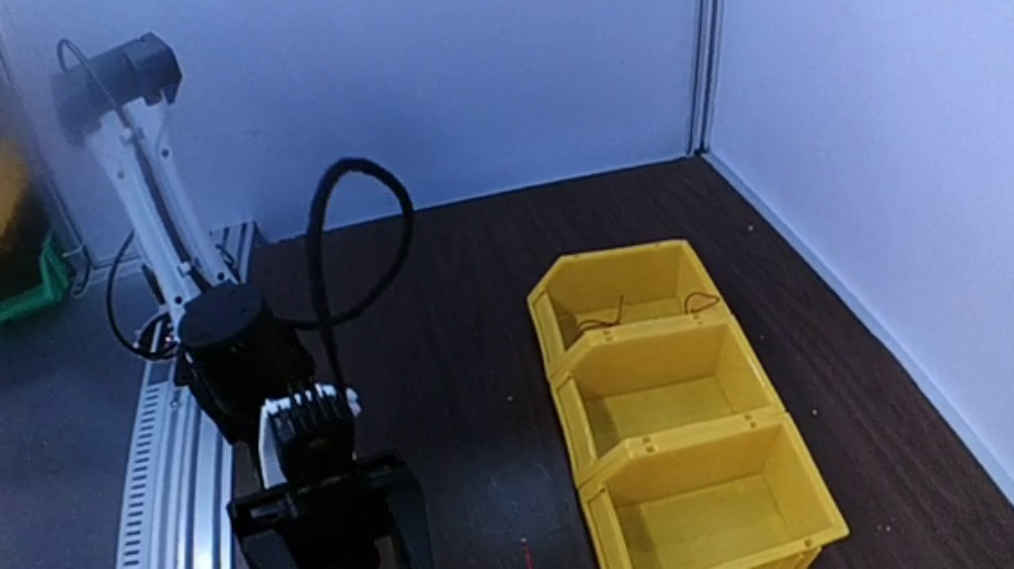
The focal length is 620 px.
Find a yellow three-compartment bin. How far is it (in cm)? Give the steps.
Pixel: (705, 501)
Endpoints: (569, 452), (773, 389)
Size in pixels = √((773 - 569)² + (452 - 389)²) = 214 px
Physical size ≈ 18.1 cm
Depth = focal length · physical size / size in pixels = 620 · 18.1 / 214 = 52.4 cm
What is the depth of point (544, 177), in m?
0.96
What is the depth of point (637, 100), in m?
0.93
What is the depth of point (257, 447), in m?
0.33
